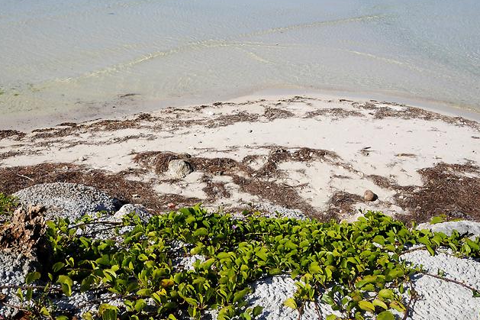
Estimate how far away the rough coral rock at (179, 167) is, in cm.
666.8
